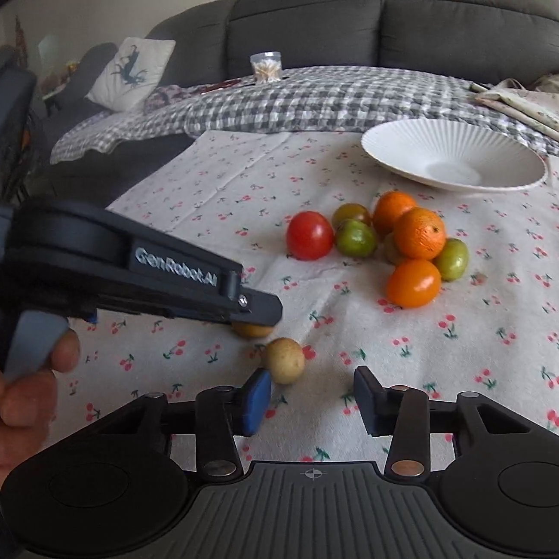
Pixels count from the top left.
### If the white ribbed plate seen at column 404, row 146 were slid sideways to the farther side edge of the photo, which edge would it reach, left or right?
Left.

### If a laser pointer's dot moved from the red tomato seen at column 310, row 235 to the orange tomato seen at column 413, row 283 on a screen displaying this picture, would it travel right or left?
Right.

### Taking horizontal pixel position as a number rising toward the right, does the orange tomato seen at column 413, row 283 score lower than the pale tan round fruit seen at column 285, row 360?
No.

